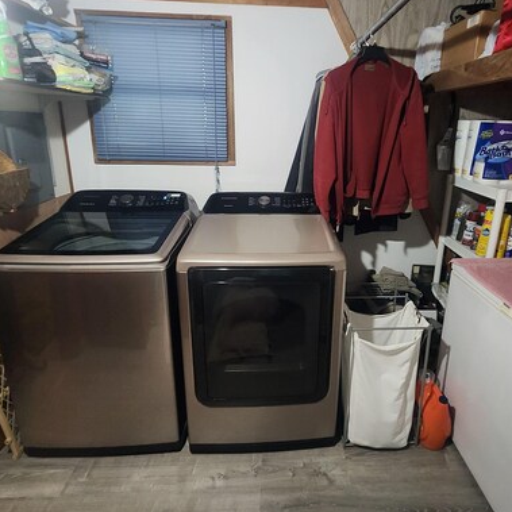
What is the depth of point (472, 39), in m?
1.527
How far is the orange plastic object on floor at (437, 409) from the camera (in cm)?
147.9
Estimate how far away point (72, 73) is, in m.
1.591
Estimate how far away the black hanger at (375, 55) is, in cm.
156.7
